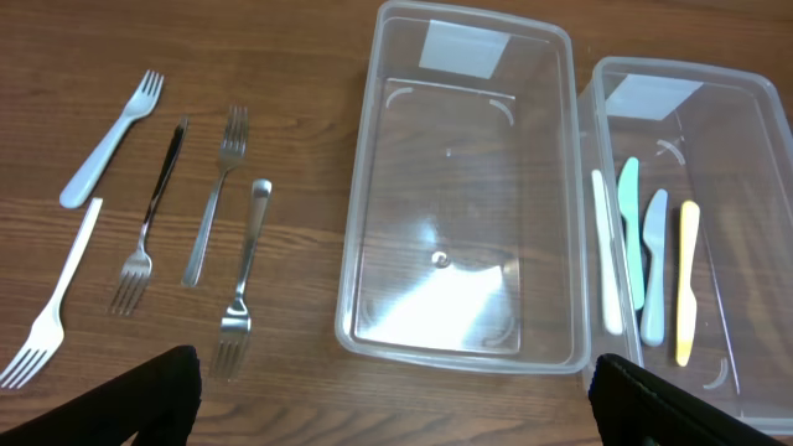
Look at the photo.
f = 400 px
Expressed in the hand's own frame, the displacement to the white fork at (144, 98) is 26.4 centimetres left, 0.7 centimetres up and 35.8 centimetres forward.
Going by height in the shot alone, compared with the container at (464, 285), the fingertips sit lower.
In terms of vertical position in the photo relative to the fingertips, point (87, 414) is further down.
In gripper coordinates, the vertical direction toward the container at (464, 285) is down.
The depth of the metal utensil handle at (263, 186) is 40.2 centimetres.
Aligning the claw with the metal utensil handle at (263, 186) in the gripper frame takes 13.5 centimetres left and 7.0 centimetres down.
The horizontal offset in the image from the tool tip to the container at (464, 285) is 6.4 centimetres right.
